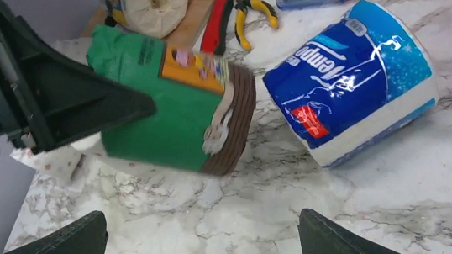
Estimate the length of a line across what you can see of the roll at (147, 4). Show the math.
Actual span ≈ 13.8 cm
Opposite edges: (107, 4), (186, 4)
Span in pixels = 186 − 107 = 79 px
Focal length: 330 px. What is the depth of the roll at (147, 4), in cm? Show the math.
Depth = focal length × actual span / span in pixels = 330 × 13.8 / 79 = 57.6 cm
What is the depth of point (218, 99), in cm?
25.8
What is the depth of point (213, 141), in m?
0.269
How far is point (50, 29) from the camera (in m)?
0.793
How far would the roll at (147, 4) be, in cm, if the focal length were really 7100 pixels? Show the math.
Depth = focal length × actual span / span in pixels = 7100 × 13.8 / 79 = 1240.3 cm
